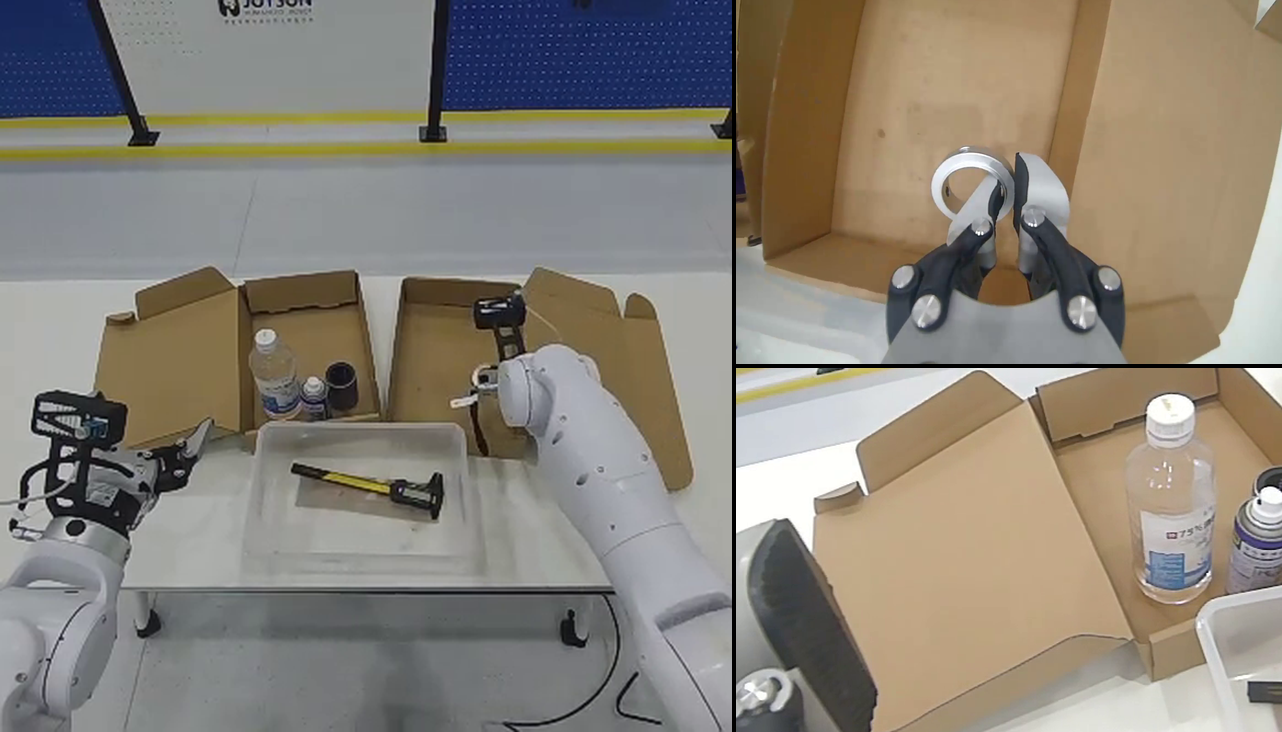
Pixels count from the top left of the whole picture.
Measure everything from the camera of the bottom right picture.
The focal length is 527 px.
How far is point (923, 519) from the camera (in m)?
0.520
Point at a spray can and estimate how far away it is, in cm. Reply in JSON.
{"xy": [1265, 542], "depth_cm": 36.6}
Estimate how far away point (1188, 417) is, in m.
0.324
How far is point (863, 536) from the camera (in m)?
0.540
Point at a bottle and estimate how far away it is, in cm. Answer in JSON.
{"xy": [1171, 519], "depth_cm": 37.0}
